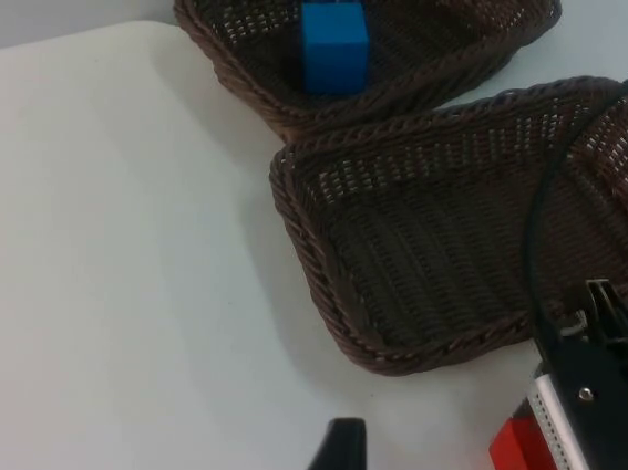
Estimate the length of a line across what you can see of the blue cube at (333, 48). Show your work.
True span ≈ 5.2 cm
Edges: (302, 48), (368, 48)
Apparent span = 368 − 302 = 66 px
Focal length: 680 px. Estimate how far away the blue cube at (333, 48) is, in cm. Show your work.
Distance from the camera = focal length × true span / apparent span = 680 × 5.2 / 66 = 53.6 cm
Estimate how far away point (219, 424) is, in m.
0.423
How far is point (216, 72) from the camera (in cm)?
57.1
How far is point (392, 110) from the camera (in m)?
0.523
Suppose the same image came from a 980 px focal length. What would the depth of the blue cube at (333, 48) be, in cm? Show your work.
Distance from the camera = focal length × true span / apparent span = 980 × 5.2 / 66 = 77.2 cm
